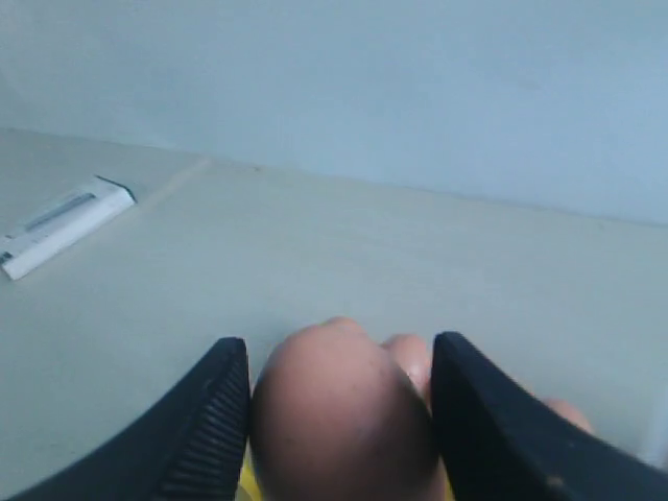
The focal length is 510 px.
the surface at column 520, row 405 vs the surface at column 386, row 127 closest: surface at column 520, row 405
depth margin the surface at column 444, row 320 over the brown eggs at column 340, row 418 (cm): 31.1
the surface at column 640, row 16 depth (from camera) (cm): 37.5
the surface at column 517, row 420 camera depth (cm): 8.0
the surface at column 84, row 52 distance to camera (cm): 83.9
distance between the surface at column 444, row 320 and the brown eggs at column 340, row 418 (cm): 32.5
the surface at column 89, row 161 distance from lens (cm): 90.9
